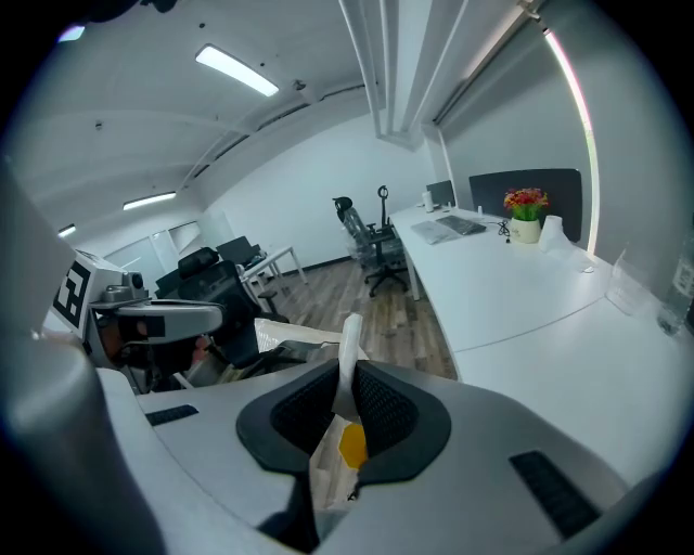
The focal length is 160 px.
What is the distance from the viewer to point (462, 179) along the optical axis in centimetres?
141.7

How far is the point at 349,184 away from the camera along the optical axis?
2.642 metres

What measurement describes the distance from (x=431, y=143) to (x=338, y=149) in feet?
5.152

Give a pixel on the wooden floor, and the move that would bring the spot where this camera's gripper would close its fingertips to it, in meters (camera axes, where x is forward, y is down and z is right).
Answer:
[389,308], offset (1.472, 0.230, 0.427)

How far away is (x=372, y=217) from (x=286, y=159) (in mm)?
1973

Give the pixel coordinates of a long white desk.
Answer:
[542,315]

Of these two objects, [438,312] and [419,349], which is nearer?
[438,312]

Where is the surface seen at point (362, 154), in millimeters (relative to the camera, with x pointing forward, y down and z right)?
(2382, -2125, 263)

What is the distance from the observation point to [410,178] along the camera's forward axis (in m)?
2.403

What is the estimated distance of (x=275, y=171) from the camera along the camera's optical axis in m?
2.720

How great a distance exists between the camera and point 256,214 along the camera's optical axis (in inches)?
124.55

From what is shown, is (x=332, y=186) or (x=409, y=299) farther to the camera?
(x=332, y=186)

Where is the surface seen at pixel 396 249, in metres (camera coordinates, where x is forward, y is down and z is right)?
(1.608, -0.303, 0.496)

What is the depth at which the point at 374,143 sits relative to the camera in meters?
2.269

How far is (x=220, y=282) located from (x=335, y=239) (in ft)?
7.543

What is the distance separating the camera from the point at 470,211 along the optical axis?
984 millimetres

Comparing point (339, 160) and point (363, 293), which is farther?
point (339, 160)

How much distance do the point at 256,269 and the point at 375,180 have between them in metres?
2.338

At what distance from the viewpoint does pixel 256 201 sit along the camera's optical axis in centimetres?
303.7
